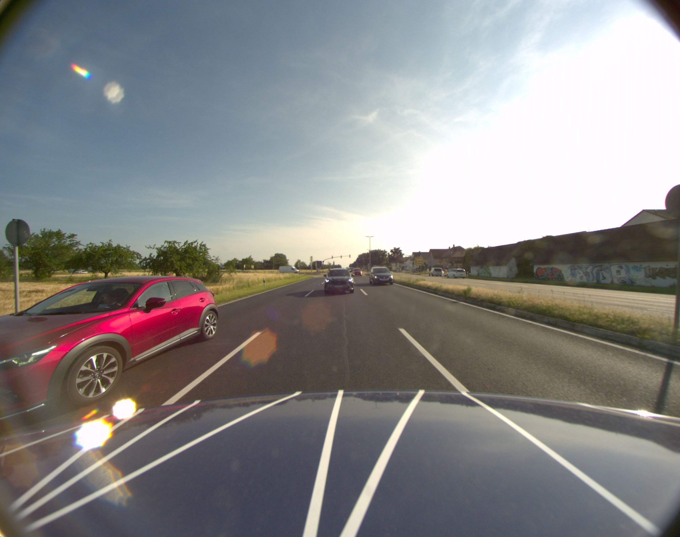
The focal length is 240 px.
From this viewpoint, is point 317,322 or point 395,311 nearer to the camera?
point 317,322

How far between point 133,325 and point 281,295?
40.3 ft

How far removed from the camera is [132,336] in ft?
11.5

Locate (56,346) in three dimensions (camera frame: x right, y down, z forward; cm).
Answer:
(-325, 86, 272)

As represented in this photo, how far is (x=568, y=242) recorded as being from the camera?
32863 millimetres

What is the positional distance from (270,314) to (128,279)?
36.1m

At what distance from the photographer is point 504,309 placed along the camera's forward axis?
809 cm

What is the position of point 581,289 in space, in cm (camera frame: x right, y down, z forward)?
(1895, 147, 1887)

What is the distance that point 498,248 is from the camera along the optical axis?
159ft

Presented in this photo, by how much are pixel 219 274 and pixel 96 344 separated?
33222 mm

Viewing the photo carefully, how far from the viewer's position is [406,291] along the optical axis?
15890 millimetres

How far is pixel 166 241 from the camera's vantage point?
27.8 metres

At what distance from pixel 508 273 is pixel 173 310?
50.0m

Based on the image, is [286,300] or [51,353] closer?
[51,353]

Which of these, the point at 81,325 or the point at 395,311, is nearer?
the point at 81,325

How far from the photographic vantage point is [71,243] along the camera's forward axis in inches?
1309

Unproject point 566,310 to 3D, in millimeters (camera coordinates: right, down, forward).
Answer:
(6067, 1071, 6447)

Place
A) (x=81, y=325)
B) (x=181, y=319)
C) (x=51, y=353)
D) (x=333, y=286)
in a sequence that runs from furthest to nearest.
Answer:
(x=333, y=286) → (x=181, y=319) → (x=81, y=325) → (x=51, y=353)

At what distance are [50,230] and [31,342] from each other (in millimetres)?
46409

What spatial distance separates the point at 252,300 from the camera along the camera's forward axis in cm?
1375

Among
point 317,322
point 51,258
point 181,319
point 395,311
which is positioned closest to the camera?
point 181,319

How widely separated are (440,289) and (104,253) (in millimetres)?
37854

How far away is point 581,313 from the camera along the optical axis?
238 inches
